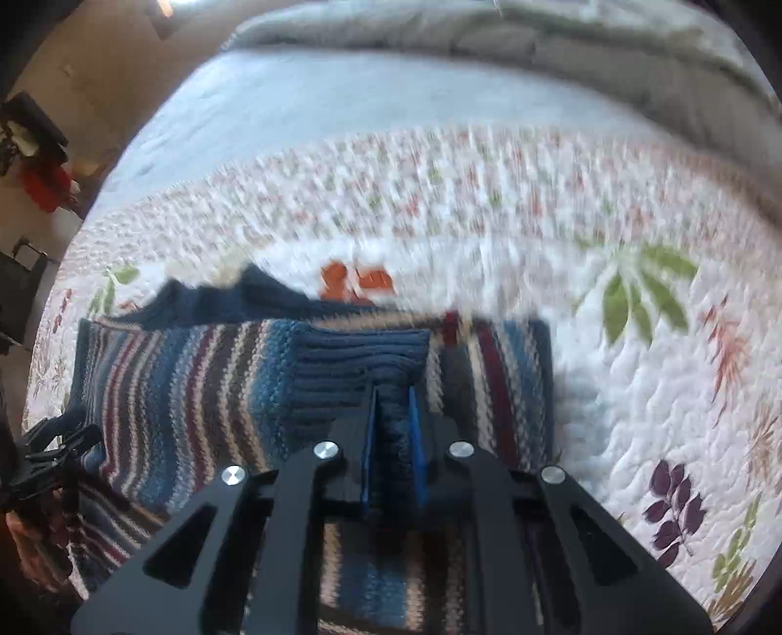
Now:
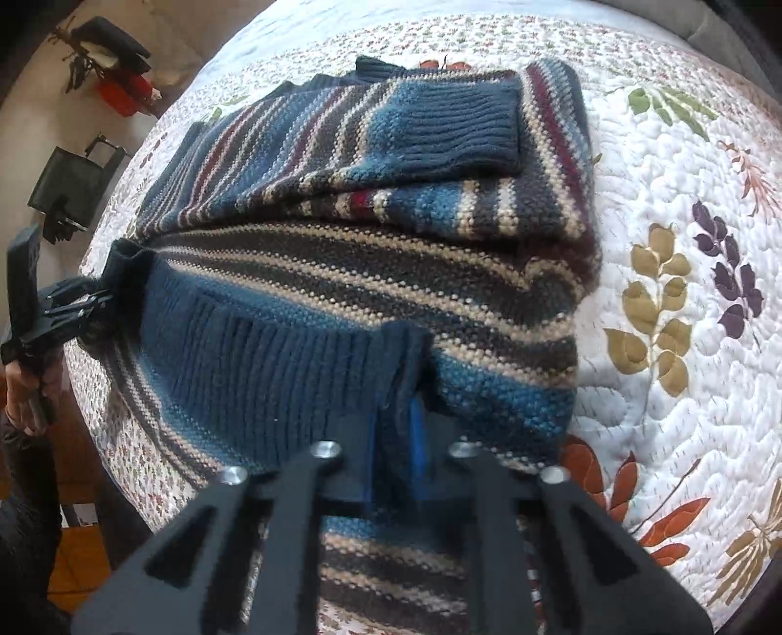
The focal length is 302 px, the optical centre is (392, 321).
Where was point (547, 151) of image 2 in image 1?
hidden
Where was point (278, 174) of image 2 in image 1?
hidden
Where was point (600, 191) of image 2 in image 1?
hidden
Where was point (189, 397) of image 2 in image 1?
out of view
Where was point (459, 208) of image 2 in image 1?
[403, 616]
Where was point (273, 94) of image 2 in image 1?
[156, 301]
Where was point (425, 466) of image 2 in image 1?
on the gripper
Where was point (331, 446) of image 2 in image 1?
on the gripper
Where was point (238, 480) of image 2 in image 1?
on the gripper
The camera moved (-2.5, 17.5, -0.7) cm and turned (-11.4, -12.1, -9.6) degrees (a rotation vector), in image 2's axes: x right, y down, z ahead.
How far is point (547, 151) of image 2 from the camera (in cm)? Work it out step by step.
Match in image 1: hidden, so can't triangulate
Depth by eye ≈ 11.5 cm
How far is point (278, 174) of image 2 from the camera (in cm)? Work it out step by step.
Match in image 1: hidden, so can't triangulate
Depth by eye ≈ 17.6 cm
